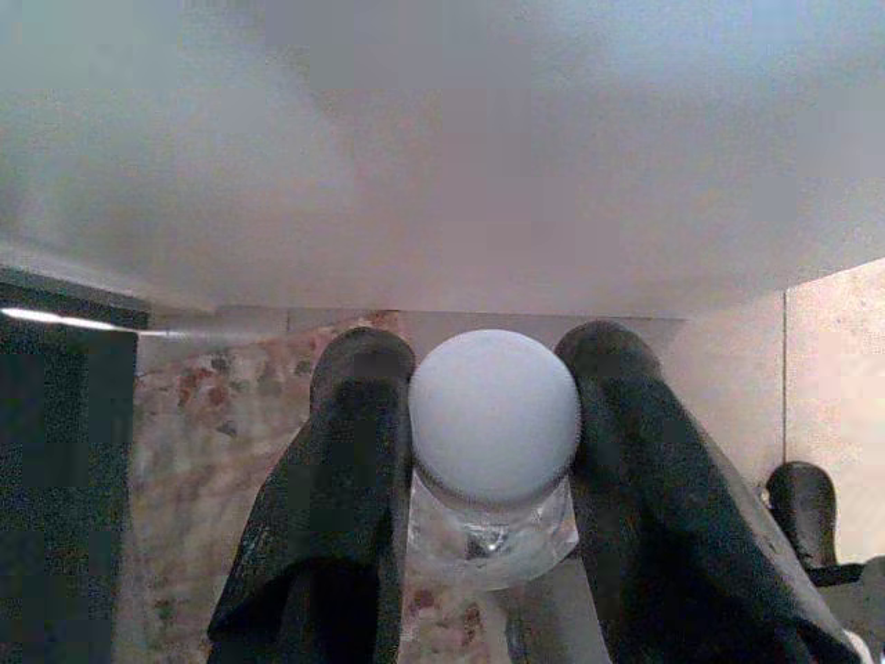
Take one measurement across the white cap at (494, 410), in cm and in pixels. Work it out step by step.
Actual span ≈ 2.6 cm
Opposite edges: (494, 331), (494, 504)
Span in the image = 504 - 331 = 173 px
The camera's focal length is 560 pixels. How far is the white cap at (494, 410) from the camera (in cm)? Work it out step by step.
Distance = focal length · actual span / span in the image = 560 · 2.6 / 173 = 8.4 cm
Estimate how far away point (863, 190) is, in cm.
19.9
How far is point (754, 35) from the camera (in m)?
0.110
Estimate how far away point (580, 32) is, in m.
0.112
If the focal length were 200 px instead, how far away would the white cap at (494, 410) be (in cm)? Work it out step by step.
Distance = focal length · actual span / span in the image = 200 · 2.6 / 173 = 3.0 cm
